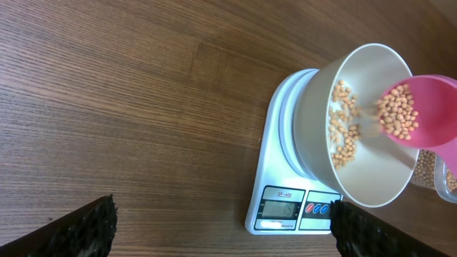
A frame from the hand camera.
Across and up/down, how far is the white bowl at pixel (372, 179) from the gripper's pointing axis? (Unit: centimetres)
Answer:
17.4 centimetres to the right, then 10.4 centimetres down
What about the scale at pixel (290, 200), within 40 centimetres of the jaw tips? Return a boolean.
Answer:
true
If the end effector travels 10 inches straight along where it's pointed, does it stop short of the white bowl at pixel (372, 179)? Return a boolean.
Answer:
false
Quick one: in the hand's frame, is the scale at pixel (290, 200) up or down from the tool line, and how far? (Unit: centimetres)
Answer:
13.6 centimetres down
